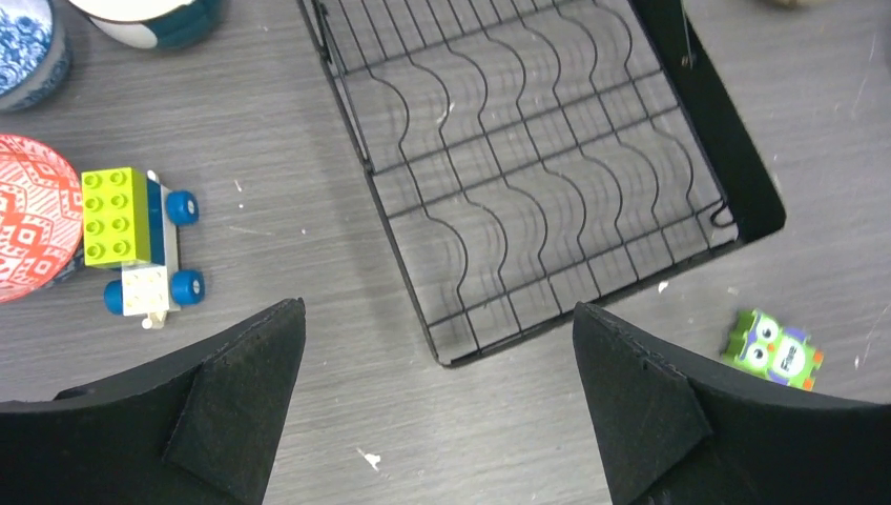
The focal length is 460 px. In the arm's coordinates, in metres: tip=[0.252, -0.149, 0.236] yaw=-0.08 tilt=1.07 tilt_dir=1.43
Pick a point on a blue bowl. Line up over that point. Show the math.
Blue bowl: pixel (35, 47)
Where the gripper would land: (415, 331)
Error right in the image ≈ -0.279 m
Error up in the image ≈ 0.201 m
Image right, in the arm's axes = (cos(yaw), sin(yaw)) = (cos(-0.08), sin(-0.08)) = (0.997, -0.080)
Image up, in the arm's axes = (-sin(yaw), cos(yaw)) = (0.080, 0.997)
Move = error right × image right + error up × image up = -0.279 × (0.997, -0.080) + 0.201 × (0.080, 0.997) = (-0.262, 0.223) m
Goal = tip + move = (0.252, -0.149) + (-0.262, 0.223) = (-0.010, 0.074) m
Distance to move = √((-0.262)² + 0.223²) = 0.344 m
Lined up to begin with (within 0.02 m)? 0.344 ≥ 0.02, so no
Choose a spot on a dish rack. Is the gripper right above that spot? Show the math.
Dish rack: pixel (567, 176)
Where the gripper would land: (415, 331)
Error right in the image ≈ 0.129 m
Error up in the image ≈ 0.130 m
Image right, in the arm's axes = (cos(yaw), sin(yaw)) = (cos(-0.08), sin(-0.08)) = (0.997, -0.080)
Image up, in the arm's axes = (-sin(yaw), cos(yaw)) = (0.080, 0.997)
Move = error right × image right + error up × image up = 0.129 × (0.997, -0.080) + 0.130 × (0.080, 0.997) = (0.139, 0.119) m
Goal = tip + move = (0.252, -0.149) + (0.139, 0.119) = (0.391, -0.030) m
Distance to move = √(0.139² + 0.119²) = 0.183 m
Lined up (within 0.02 m)? 0.183 ≥ 0.02, so no
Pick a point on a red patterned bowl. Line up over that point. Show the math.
Red patterned bowl: pixel (41, 215)
Where the gripper would land: (415, 331)
Error right in the image ≈ -0.258 m
Error up in the image ≈ 0.077 m
Image right, in the arm's axes = (cos(yaw), sin(yaw)) = (cos(-0.08), sin(-0.08)) = (0.997, -0.080)
Image up, in the arm's axes = (-sin(yaw), cos(yaw)) = (0.080, 0.997)
Move = error right × image right + error up × image up = -0.258 × (0.997, -0.080) + 0.077 × (0.080, 0.997) = (-0.251, 0.097) m
Goal = tip + move = (0.252, -0.149) + (-0.251, 0.097) = (0.001, -0.052) m
Distance to move = √((-0.251)² + 0.097²) = 0.269 m
Lined up to begin with (within 0.02 m)? 0.269 ≥ 0.02, so no
